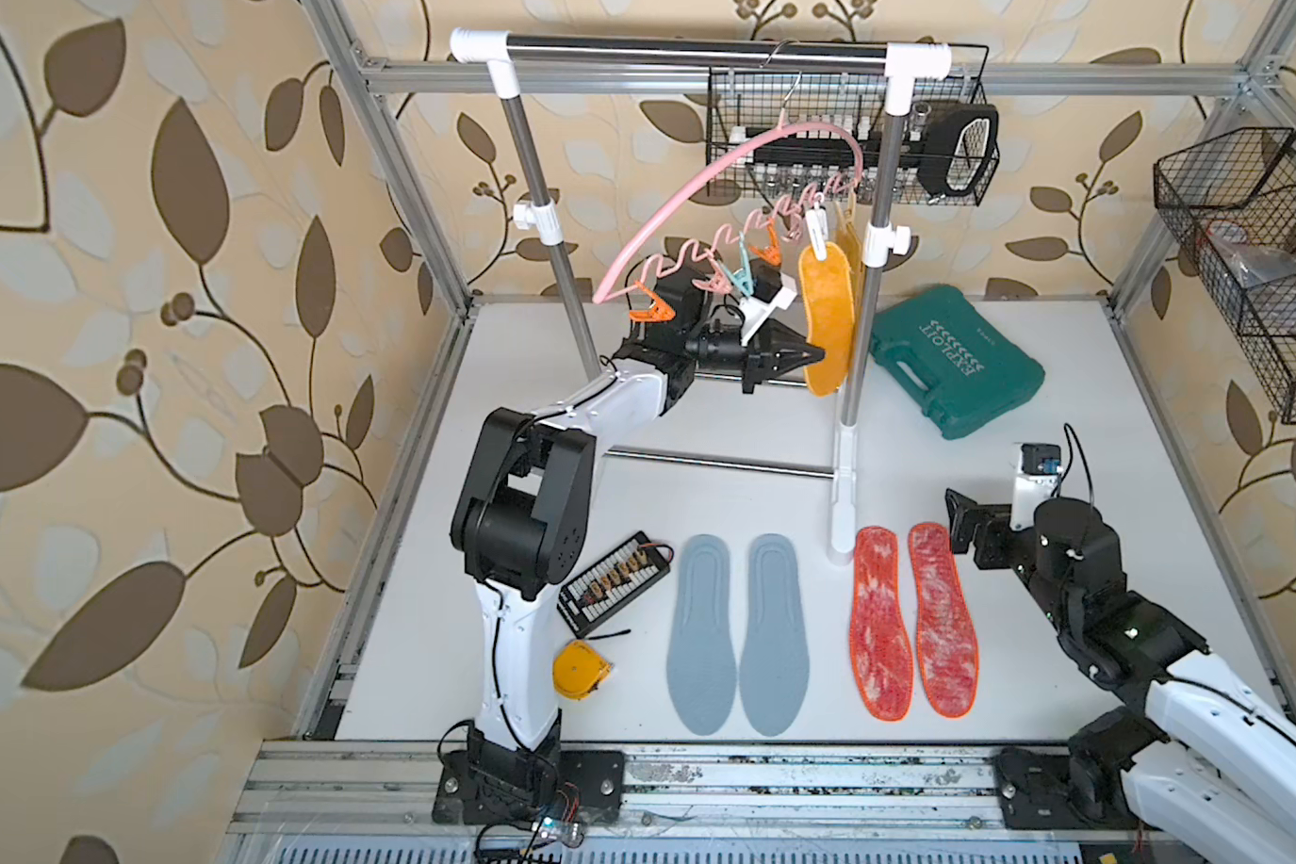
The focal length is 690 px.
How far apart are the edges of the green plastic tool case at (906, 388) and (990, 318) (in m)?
0.188
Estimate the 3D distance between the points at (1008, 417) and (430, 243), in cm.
97.1
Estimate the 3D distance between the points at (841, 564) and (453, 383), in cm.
68.1
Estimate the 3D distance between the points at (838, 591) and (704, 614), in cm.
17.4
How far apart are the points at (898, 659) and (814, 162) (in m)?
0.617
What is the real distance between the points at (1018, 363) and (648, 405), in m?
0.647
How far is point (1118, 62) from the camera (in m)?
0.925
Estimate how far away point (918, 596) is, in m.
0.893
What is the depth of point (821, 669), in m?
0.837
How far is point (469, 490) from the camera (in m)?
0.560
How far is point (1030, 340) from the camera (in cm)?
115.6
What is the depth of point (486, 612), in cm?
58.6
